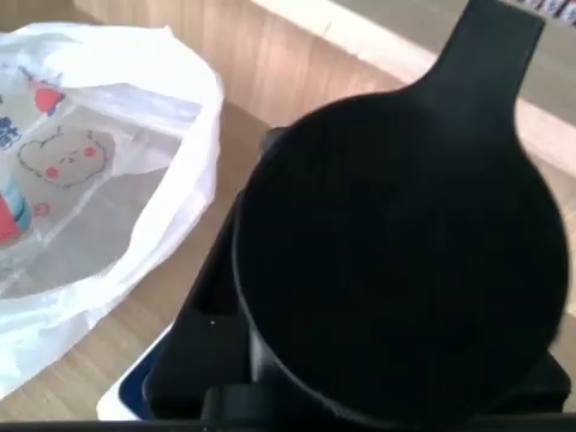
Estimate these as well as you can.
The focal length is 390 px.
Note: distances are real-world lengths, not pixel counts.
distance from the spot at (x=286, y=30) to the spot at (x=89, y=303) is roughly 11.7 inches
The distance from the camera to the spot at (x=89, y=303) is 12.3 inches.
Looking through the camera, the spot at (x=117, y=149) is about 18.5 inches away.
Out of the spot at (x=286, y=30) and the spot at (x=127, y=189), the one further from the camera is the spot at (x=127, y=189).
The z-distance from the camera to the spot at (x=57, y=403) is 11.8 inches.
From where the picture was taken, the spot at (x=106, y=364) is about 12.8 inches away.
